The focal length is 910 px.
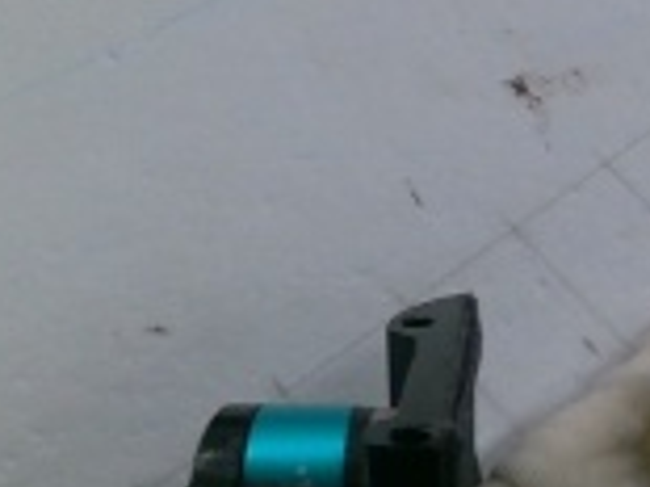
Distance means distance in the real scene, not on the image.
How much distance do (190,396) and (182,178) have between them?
1.26 inches

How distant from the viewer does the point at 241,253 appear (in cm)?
12.4

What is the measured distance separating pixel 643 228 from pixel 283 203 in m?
0.052

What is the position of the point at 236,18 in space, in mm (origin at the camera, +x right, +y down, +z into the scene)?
(-12, -33, 145)

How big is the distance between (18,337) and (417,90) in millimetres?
65

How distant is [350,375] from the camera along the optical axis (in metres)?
0.115

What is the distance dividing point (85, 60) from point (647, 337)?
88mm

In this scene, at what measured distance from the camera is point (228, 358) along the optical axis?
11.6 cm

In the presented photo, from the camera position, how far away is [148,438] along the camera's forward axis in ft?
0.362

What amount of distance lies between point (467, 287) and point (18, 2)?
0.077 metres

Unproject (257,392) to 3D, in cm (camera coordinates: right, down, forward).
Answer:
(-0.8, 1.8, 11.4)

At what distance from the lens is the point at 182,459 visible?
10.9 centimetres

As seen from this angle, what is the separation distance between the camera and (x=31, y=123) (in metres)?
0.133

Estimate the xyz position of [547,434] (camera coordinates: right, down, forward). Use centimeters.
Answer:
(2.3, 1.9, 8.9)

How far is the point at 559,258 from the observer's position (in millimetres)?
125

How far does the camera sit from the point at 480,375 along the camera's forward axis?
115mm

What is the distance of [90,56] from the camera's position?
140mm
